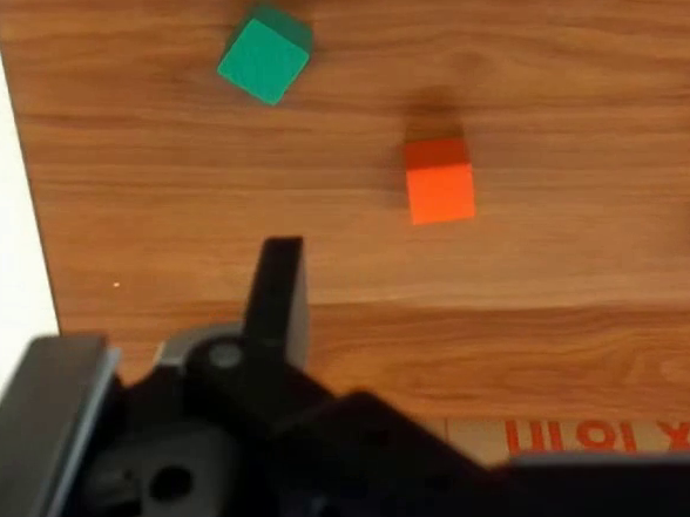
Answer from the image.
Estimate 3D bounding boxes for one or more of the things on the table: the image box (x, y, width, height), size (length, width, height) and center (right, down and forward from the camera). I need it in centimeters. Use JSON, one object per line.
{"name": "green cube", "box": [217, 4, 95, 100], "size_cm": [3.2, 3.0, 3.0], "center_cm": [-3.3, -9.1, 36.6]}
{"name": "orange cube", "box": [404, 137, 72, 88], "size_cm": [3.0, 2.7, 3.2], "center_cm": [4.4, -3.8, 39.9]}

